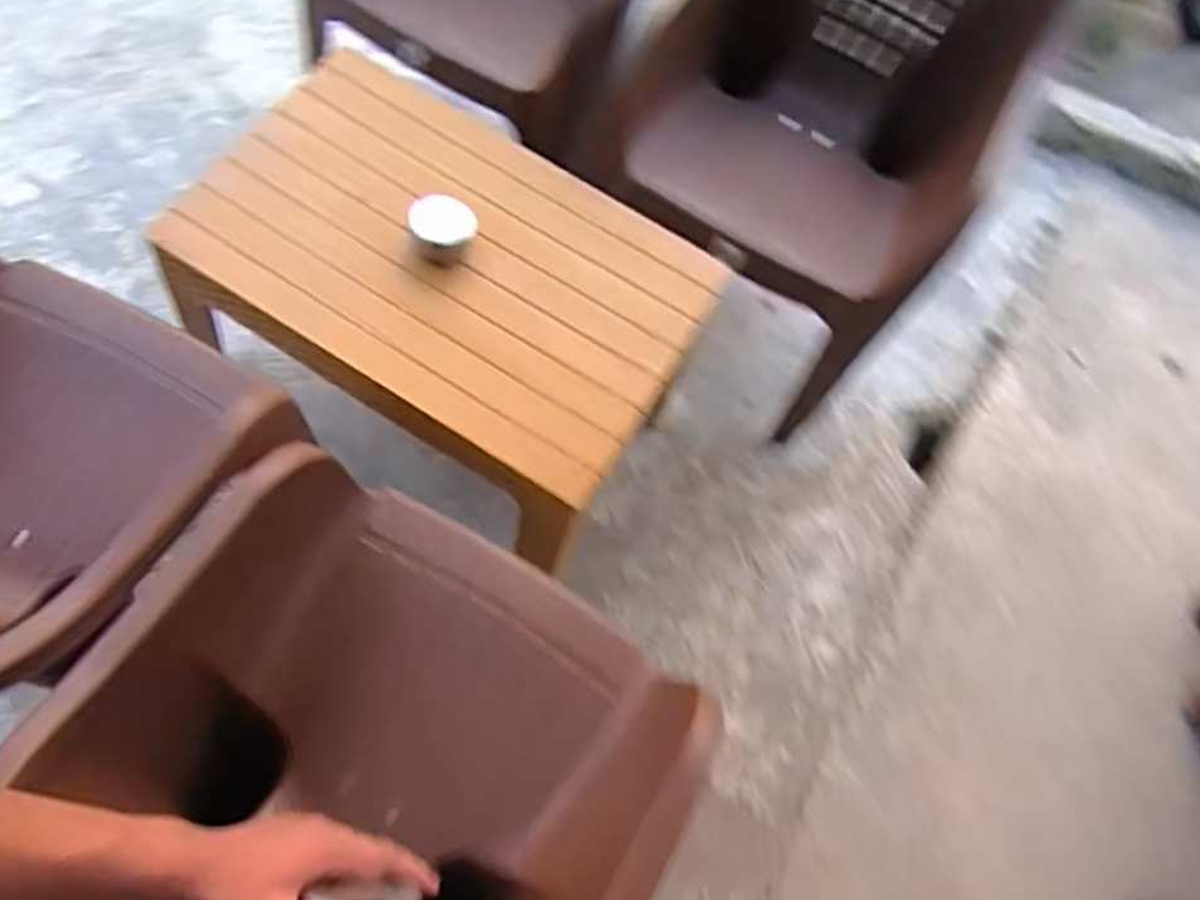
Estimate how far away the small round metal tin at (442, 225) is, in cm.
111.5
